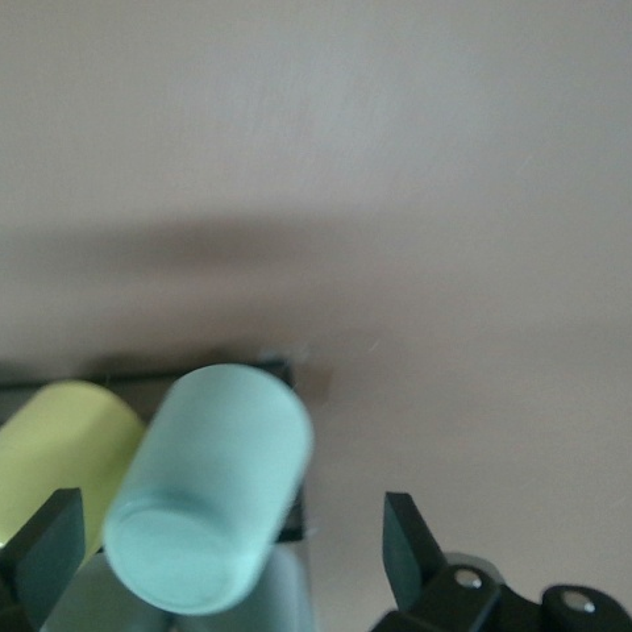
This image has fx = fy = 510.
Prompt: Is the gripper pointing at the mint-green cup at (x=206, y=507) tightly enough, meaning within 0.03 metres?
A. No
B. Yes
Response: B

